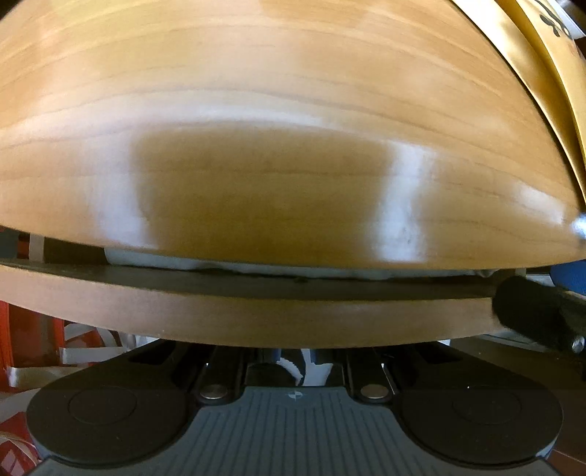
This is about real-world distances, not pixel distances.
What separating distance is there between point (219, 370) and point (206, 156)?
0.184 ft

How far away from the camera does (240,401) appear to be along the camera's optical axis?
0.057m

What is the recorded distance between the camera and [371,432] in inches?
1.83

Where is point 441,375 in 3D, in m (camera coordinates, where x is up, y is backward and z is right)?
(-0.035, -0.060, 0.040)

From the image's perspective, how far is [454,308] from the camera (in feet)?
0.200

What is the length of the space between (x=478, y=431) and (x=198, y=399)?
0.066 meters

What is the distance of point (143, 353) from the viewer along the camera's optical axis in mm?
71

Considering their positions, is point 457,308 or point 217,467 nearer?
point 217,467

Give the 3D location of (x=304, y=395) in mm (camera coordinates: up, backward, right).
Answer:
(-37, -60, 2)

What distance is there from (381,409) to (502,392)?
34mm

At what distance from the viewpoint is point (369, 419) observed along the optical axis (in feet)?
0.165

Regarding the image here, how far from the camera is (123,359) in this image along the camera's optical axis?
64 millimetres

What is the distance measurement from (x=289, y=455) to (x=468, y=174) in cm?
6.8

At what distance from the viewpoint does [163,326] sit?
5.6cm

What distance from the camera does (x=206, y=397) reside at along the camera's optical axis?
0.057m

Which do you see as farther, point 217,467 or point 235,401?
point 235,401

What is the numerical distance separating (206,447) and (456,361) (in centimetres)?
7.0

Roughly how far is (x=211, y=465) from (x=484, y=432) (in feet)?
0.184

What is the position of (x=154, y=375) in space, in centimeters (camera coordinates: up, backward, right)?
(-3.5, -6.0, -3.8)

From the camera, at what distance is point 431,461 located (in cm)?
3.5
